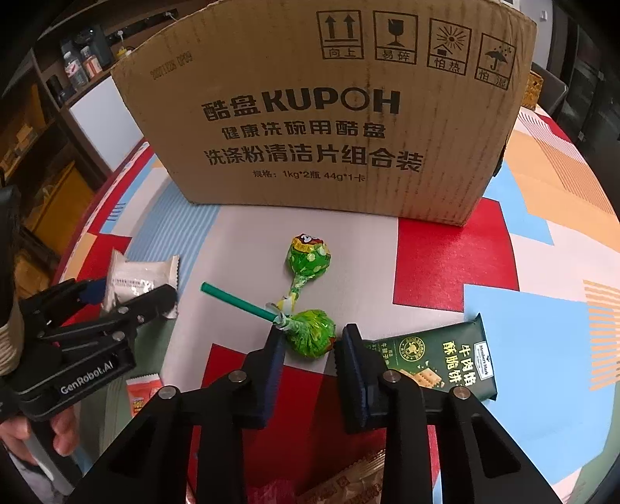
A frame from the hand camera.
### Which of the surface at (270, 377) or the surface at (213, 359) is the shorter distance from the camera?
The surface at (270, 377).

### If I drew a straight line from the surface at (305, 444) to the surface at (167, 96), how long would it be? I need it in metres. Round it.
0.21 m.

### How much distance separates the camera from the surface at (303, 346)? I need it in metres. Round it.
0.11 m.

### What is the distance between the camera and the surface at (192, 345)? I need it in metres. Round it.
0.14 m.

